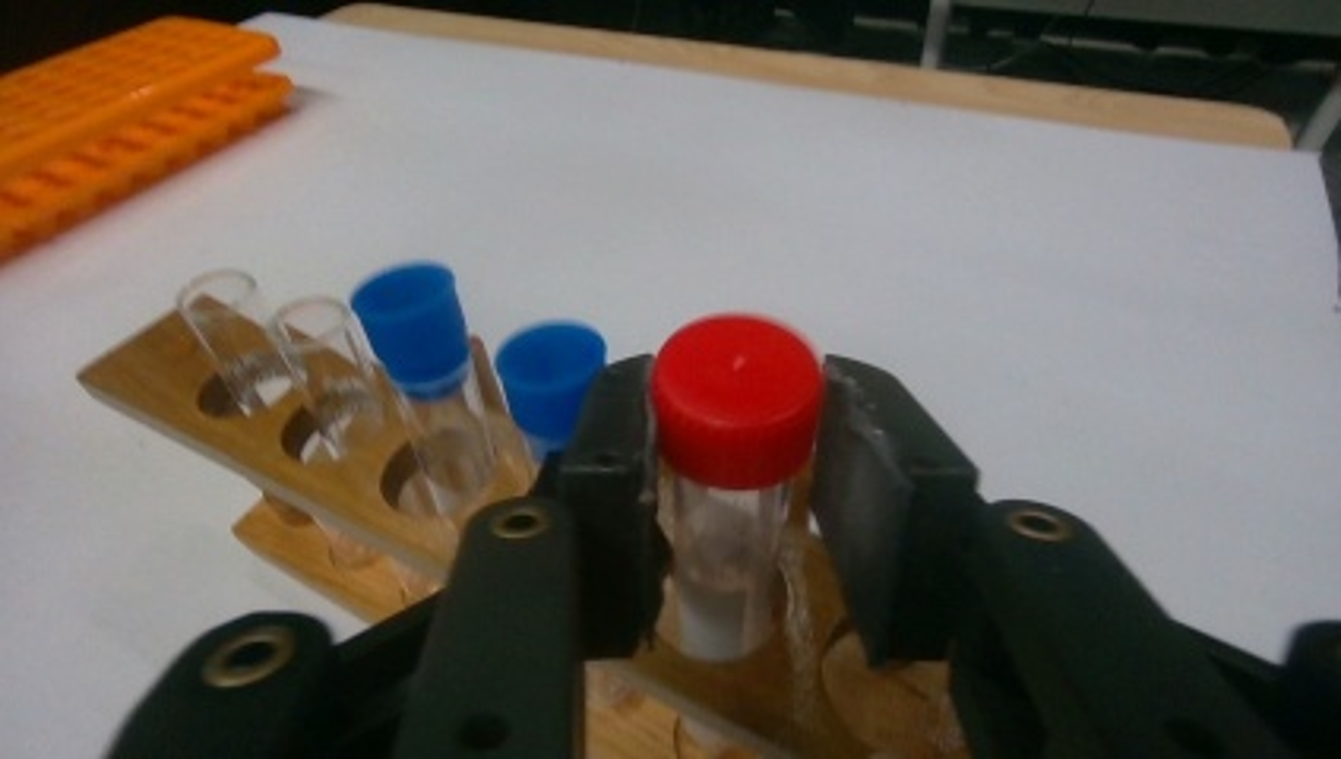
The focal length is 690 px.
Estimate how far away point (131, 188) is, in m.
0.411
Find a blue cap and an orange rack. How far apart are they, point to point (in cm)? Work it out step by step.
Blue cap: pixel (406, 308), depth ≈ 11.1 cm
Orange rack: pixel (128, 105), depth ≈ 39.1 cm
Offset in the image plane ≈ 30.5 cm
Depth offset = 39.1 - 11.1 = 28.0 cm
Straight-line distance = sqrt(offset in the image plane^2 + depth offset^2) = sqrt(30.5^2 + 28.0^2) = 41.4 cm
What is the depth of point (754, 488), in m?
0.088
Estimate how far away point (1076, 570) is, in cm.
6.1
